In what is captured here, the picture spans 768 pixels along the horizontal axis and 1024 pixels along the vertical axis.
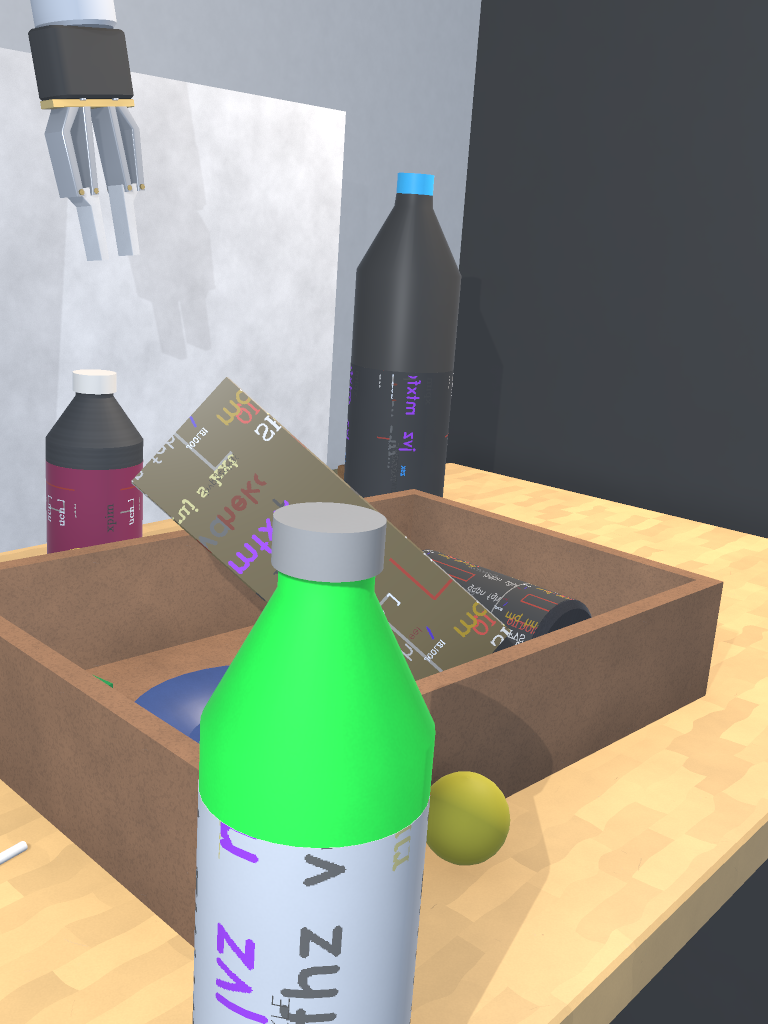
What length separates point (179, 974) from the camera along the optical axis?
38.8 centimetres

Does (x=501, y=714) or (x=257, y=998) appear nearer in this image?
(x=257, y=998)

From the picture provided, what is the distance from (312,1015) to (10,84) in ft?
3.10

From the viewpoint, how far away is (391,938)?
288mm

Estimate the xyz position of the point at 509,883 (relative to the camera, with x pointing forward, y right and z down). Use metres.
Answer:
(0.457, 0.054, 0.160)

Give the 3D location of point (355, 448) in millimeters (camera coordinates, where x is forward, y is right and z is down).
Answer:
(899, -24, -54)

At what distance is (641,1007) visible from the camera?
121.8 cm

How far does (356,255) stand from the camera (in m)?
4.74

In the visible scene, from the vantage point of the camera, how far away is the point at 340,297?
4710 mm

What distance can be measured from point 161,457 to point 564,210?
736 mm

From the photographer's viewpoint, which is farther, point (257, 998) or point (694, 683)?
point (694, 683)

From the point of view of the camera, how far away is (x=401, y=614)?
1.727 feet

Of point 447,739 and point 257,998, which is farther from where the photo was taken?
point 447,739

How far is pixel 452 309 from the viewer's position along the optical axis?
0.87 metres

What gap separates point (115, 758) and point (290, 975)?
171 mm

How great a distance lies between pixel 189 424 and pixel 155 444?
710mm

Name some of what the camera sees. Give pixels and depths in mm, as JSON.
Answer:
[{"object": "ball", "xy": [466, 818], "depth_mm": 449}]

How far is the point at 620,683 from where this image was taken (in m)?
0.58
